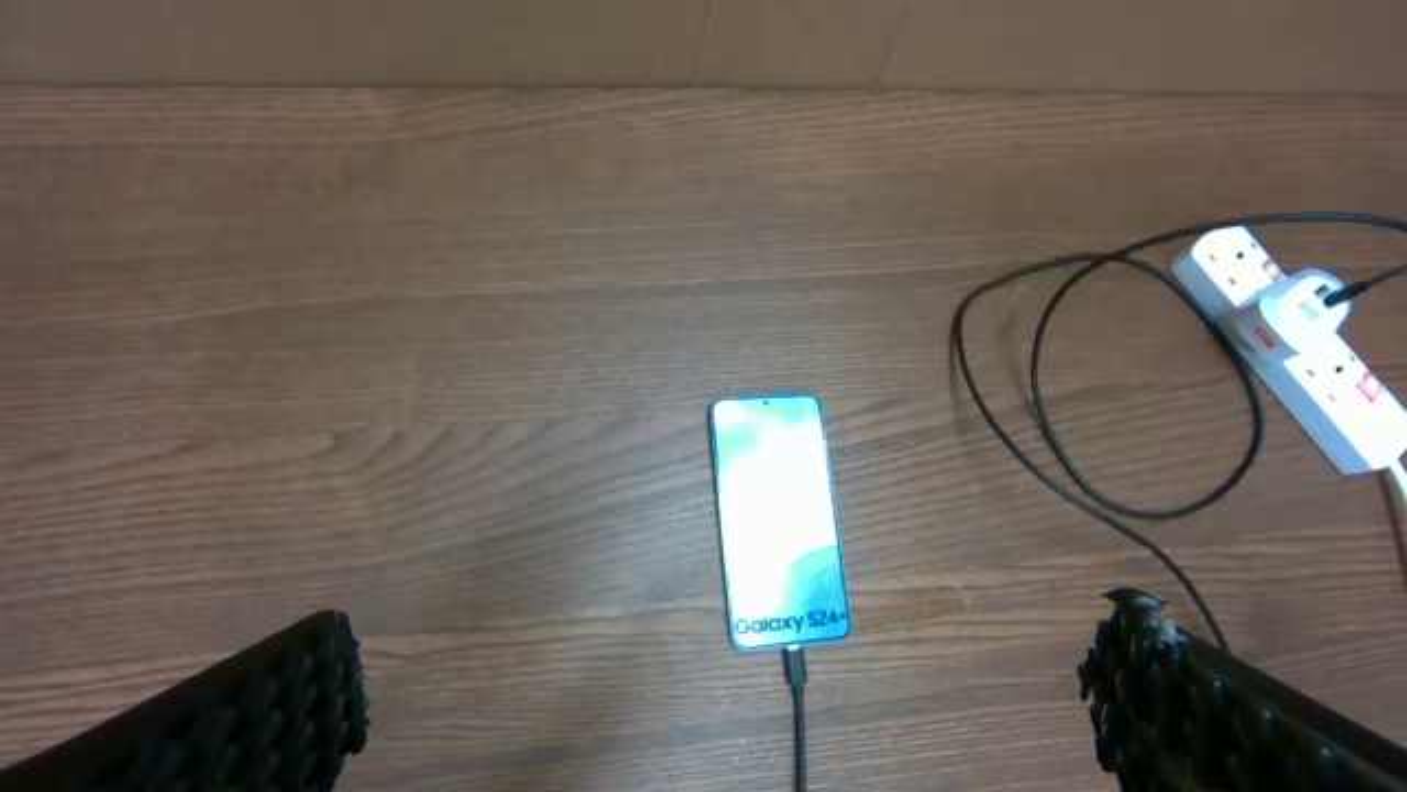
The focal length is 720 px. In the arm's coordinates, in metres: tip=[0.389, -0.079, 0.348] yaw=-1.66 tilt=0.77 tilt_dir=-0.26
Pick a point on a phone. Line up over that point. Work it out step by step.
Phone: at (779, 531)
Spot straight below the gripper: (605, 626)
Error right in the image ~ 0.106 m
Error up in the image ~ 0.059 m
Image right, in the arm's axes = (cos(yaw), sin(yaw)) = (cos(-1.66), sin(-1.66)) = (-0.089, -0.996)
Image up, in the arm's axes = (-sin(yaw), cos(yaw)) = (0.996, -0.089)
Move = error right * image right + error up * image up = 0.106 * (-0.089, -0.996) + 0.059 * (0.996, -0.089) = (0.049, -0.111) m
Goal = tip + move = (0.389, -0.079) + (0.049, -0.111) = (0.438, -0.190) m
Length of the move = sqrt(0.049**2 + (-0.111)**2) = 0.121 m
Lined up before the move (within 0.02 m)? 0.121 >= 0.02, so no
